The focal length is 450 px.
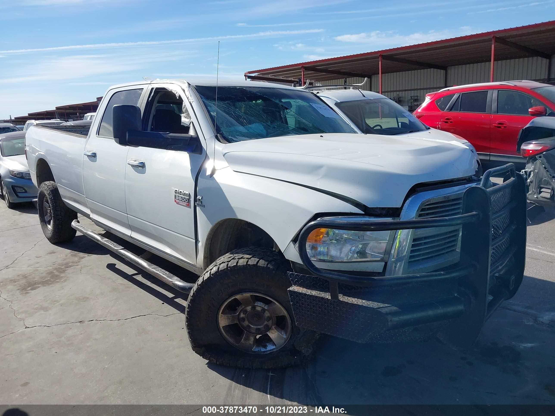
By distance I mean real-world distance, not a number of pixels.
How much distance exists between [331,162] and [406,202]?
463 mm

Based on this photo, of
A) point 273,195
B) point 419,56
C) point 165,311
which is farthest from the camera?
point 419,56

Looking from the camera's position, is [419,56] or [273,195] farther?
[419,56]

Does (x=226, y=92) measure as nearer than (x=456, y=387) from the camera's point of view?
No

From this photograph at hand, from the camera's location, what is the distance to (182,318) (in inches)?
150

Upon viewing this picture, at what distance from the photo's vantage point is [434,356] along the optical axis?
310 centimetres

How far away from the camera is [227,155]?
3008mm

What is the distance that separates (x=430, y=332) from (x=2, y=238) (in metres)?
6.70

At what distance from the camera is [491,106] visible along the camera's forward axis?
851 cm

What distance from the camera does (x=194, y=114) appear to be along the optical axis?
132 inches

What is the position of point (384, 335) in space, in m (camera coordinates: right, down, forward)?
(0.54, 0.64, 2.29)

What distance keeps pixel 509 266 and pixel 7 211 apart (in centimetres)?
928

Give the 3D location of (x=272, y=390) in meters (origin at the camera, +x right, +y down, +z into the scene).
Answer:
(-0.03, 1.12, 2.79)

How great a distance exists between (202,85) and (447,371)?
2.72m

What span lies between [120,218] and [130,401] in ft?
6.18

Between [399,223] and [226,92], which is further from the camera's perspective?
[226,92]

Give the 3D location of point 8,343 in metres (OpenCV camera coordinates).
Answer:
(-2.10, 1.05, 3.54)

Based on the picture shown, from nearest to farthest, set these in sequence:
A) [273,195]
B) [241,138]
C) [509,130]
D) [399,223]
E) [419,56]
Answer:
1. [399,223]
2. [273,195]
3. [241,138]
4. [509,130]
5. [419,56]

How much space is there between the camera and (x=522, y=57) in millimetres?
21797

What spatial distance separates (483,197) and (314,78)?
27081 millimetres

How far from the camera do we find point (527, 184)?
18.5 feet

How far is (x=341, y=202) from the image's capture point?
235 centimetres

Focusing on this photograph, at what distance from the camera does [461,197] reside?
102 inches
